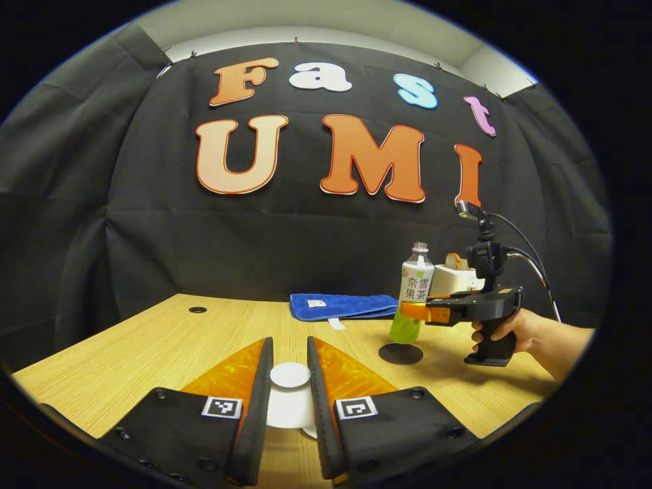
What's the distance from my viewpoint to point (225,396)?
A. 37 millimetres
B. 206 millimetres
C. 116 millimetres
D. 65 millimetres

D

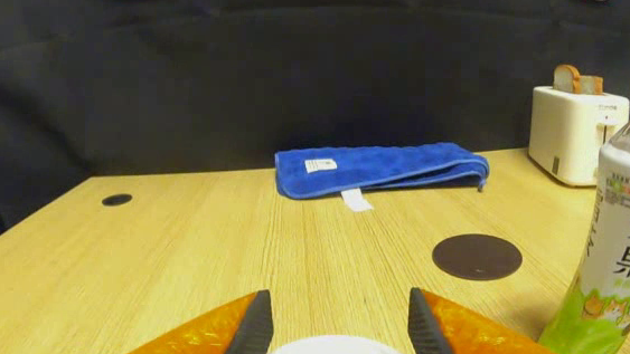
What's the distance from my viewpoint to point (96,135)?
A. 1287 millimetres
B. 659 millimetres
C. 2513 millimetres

B

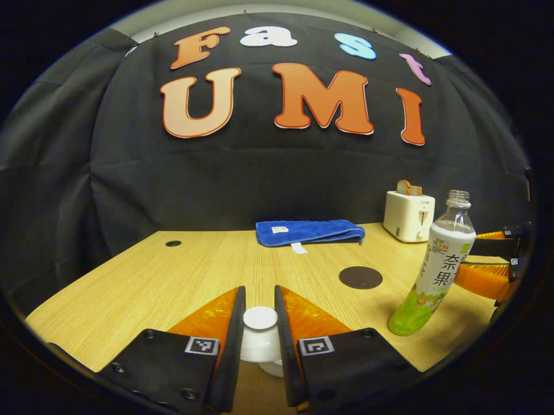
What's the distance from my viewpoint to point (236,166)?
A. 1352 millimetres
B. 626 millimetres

B

